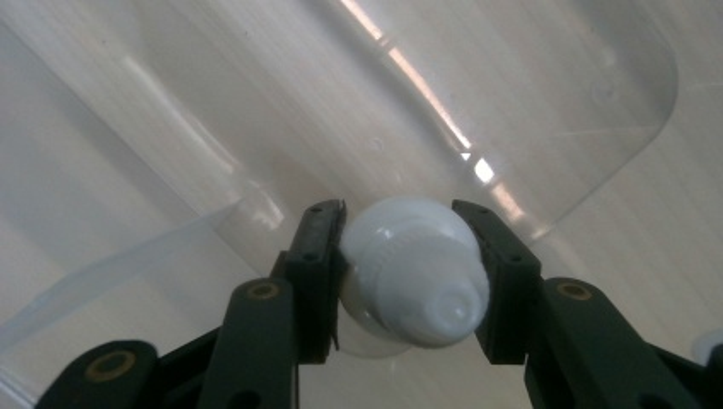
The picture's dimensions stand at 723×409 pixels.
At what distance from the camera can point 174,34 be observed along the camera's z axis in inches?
5.22

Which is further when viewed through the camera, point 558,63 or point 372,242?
point 558,63

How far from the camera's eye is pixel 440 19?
5.38 inches

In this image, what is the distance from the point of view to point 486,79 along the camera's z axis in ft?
0.47

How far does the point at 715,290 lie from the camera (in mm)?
167

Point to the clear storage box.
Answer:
(597,128)

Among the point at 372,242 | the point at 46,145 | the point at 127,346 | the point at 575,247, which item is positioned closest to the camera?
the point at 127,346

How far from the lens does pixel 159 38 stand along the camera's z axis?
133mm

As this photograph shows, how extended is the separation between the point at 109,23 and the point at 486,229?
145 millimetres

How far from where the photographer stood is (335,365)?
0.16 meters

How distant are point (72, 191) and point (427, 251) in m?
0.14

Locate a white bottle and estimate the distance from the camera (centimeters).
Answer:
(415,275), 7.1 centimeters

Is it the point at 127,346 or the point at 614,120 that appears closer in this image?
the point at 127,346

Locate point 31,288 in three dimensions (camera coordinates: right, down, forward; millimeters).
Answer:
(-133, 34, 148)

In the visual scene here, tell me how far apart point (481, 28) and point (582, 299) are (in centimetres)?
10.9

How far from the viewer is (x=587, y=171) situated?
15.2 centimetres

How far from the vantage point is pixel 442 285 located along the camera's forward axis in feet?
0.22

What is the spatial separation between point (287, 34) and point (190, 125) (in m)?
0.05

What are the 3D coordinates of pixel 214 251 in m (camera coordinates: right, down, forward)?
(-0.059, 0.019, 0.149)
